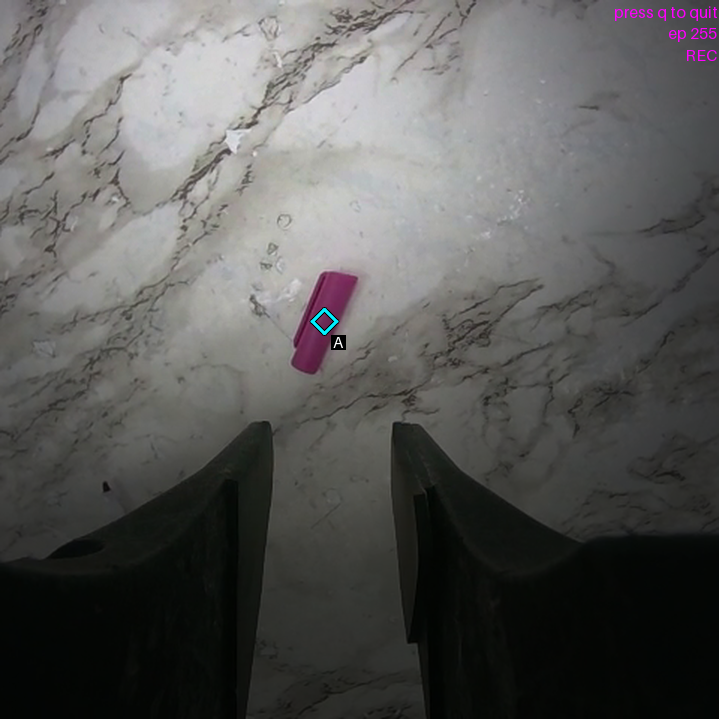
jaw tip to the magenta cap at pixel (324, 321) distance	8.6cm
